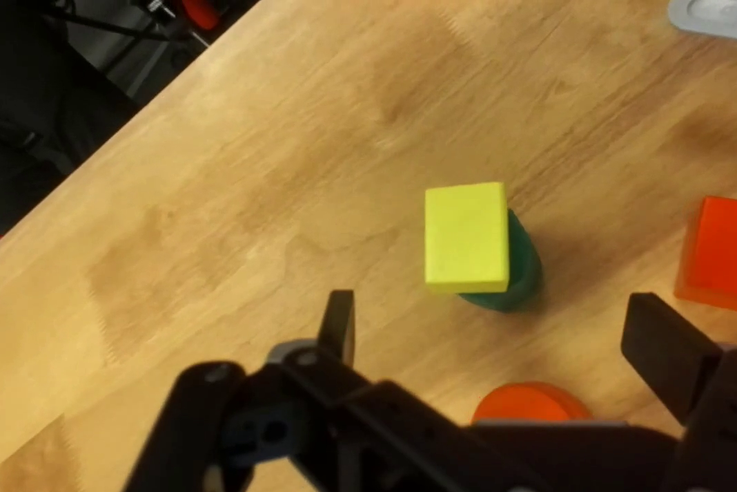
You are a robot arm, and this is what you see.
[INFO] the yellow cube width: 2.8cm
